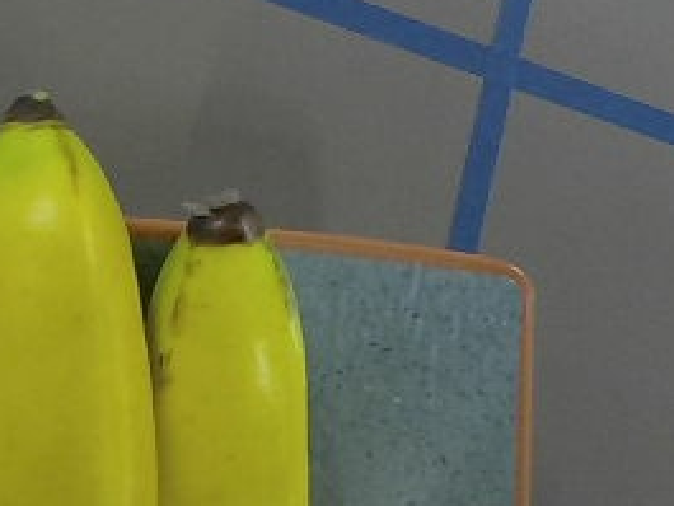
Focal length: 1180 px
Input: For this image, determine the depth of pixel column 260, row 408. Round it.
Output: 25 cm.
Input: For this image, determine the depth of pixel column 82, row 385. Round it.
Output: 22 cm.
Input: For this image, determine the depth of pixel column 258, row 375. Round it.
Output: 25 cm.
